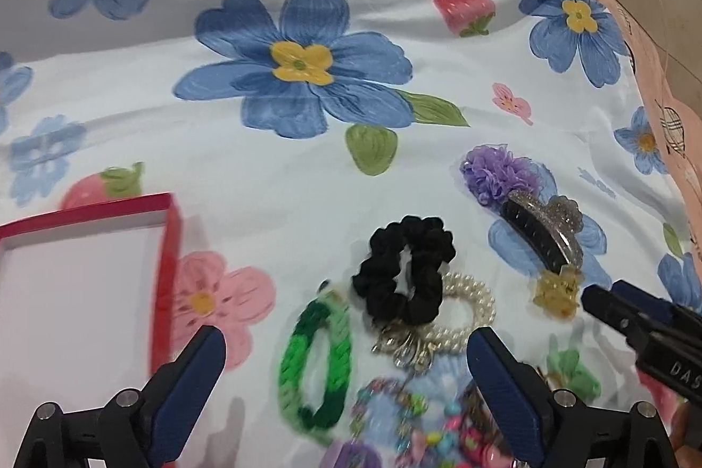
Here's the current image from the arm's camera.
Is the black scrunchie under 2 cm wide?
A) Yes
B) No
B
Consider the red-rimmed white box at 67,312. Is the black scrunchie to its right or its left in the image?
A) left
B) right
B
